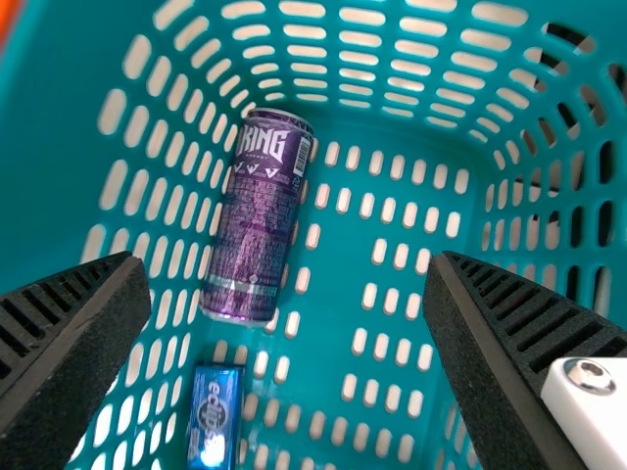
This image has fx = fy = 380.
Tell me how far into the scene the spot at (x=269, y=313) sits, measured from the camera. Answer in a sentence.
I'd estimate 28.0 cm.

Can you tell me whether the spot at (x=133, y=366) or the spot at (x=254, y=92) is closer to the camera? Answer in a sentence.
The closer one is the spot at (x=133, y=366).

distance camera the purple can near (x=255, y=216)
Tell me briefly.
Close to 26.9 cm.

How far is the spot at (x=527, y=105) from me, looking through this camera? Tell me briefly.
22.8 cm.

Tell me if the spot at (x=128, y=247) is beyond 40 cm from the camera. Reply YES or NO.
NO

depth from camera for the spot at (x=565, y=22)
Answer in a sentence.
I'd say 17.5 cm.

